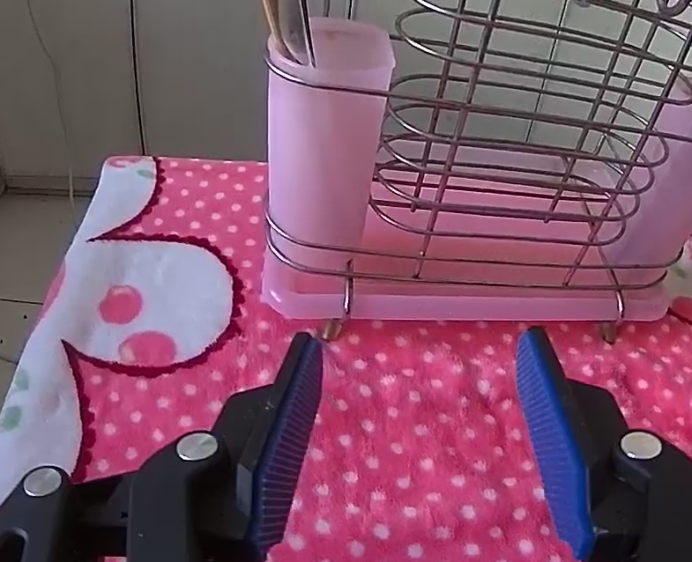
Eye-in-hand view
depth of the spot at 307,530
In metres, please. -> 0.238 m
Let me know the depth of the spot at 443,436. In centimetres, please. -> 28.3 cm
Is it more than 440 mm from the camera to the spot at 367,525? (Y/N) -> N
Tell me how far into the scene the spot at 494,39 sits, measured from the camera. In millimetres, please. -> 885 mm
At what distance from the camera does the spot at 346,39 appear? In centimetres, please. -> 24.1 cm
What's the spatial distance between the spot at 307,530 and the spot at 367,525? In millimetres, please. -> 28 mm
